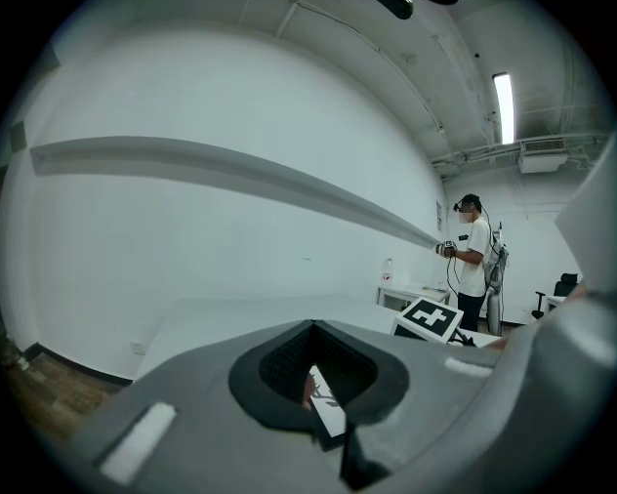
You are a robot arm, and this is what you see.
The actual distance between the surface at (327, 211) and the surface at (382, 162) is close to 78.2 centimetres.
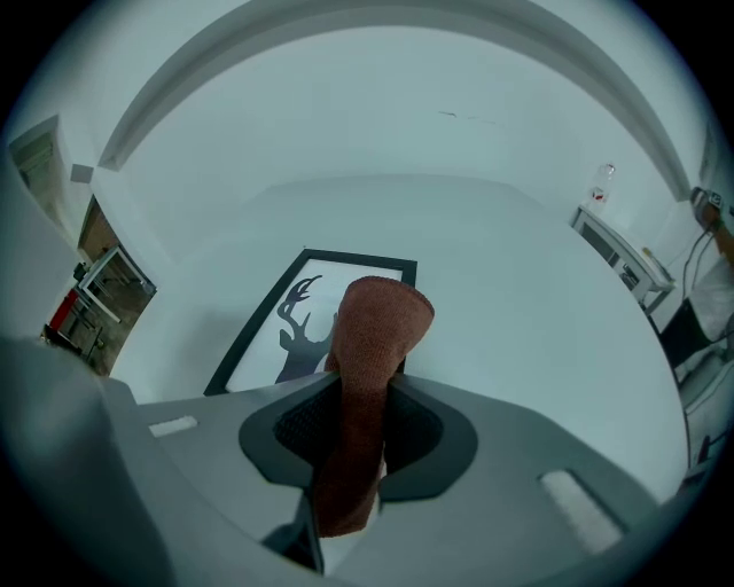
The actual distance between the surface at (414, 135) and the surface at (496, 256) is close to 56.6 centimetres.
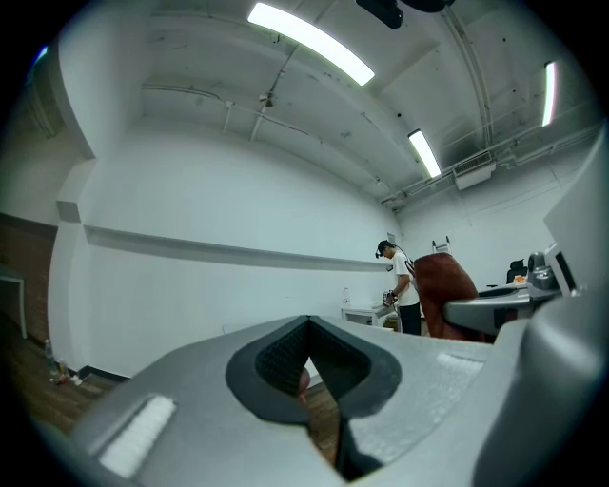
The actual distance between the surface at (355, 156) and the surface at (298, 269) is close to 215.6 centimetres.
